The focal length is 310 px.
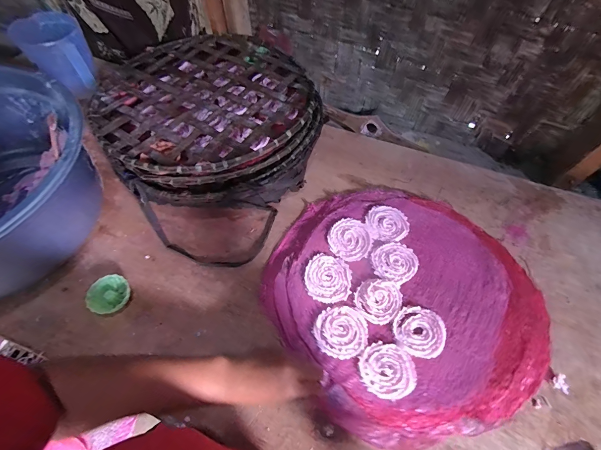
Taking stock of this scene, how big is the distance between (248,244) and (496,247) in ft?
1.424

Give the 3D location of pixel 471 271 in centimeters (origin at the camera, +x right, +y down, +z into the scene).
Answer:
(28.7, 7.9, 51.3)

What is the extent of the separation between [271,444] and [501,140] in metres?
0.818

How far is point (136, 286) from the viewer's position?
0.521m

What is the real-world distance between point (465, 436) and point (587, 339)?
25.3 centimetres

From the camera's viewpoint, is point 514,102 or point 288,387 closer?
point 288,387

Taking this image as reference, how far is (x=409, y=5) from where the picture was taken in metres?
0.621

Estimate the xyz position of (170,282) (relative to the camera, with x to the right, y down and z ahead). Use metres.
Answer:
(-0.222, 0.098, 0.523)

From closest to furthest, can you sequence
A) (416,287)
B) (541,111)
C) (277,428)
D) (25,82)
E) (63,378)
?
(63,378) → (277,428) → (416,287) → (25,82) → (541,111)

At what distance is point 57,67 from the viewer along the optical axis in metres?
0.662

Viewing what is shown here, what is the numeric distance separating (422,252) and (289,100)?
37.4 centimetres

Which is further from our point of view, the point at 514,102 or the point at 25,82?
the point at 514,102

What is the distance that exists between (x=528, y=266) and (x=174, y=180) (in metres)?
0.620

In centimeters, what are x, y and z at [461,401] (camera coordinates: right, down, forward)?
(21.9, 24.0, 41.5)

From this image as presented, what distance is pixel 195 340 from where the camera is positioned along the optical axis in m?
0.472

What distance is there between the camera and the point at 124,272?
53.3cm

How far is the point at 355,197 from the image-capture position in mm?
605

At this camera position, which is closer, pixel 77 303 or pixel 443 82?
pixel 77 303

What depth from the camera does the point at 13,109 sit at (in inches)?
23.30

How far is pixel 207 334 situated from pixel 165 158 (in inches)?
11.29

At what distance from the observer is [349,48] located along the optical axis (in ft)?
2.456

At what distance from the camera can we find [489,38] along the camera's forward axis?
0.613m

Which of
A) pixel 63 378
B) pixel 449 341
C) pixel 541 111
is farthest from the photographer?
pixel 541 111
